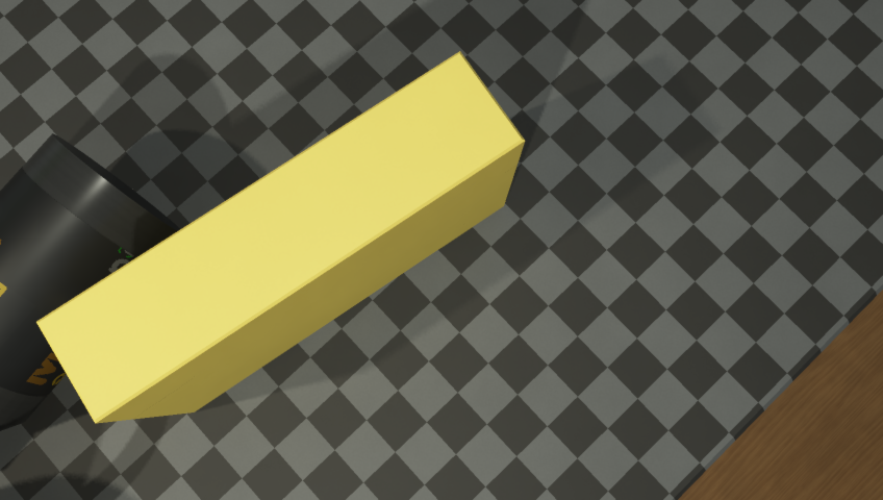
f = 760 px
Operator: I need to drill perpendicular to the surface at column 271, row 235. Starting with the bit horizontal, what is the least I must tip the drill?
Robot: Approx. 90 deg.
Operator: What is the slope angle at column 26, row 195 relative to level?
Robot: Approx. 18 deg.
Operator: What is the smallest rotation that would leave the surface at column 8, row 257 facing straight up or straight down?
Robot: Approx. 3 deg.
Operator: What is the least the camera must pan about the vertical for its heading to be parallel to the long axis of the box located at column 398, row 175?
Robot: Approx. 58 deg.
